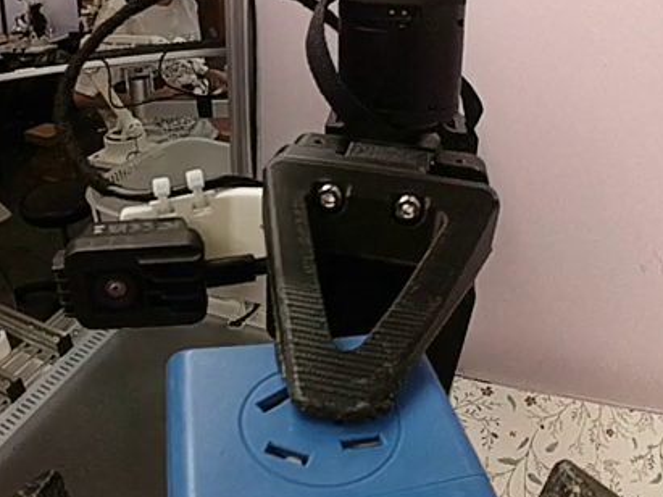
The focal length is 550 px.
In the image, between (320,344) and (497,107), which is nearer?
(320,344)

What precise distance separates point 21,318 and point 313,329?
0.839 m

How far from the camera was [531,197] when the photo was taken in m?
0.661

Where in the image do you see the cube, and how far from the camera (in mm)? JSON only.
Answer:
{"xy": [329, 483], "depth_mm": 89}

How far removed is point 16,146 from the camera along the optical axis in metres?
3.143

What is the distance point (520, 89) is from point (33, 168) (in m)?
3.279

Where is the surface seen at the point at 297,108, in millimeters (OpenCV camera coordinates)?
(-43, -180, 696)

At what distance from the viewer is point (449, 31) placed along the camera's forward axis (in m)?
0.207

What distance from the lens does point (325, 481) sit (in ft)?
0.293

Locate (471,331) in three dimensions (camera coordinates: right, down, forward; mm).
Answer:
(205, 122, 783)

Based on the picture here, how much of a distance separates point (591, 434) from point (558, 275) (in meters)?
0.222

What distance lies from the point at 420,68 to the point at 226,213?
0.096 metres

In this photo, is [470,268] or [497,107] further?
[497,107]

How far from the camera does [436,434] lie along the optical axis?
10.0 cm

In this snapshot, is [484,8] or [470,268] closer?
[470,268]

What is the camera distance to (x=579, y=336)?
2.392 feet

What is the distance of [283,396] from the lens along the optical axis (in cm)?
10.6

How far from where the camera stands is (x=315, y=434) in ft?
0.322
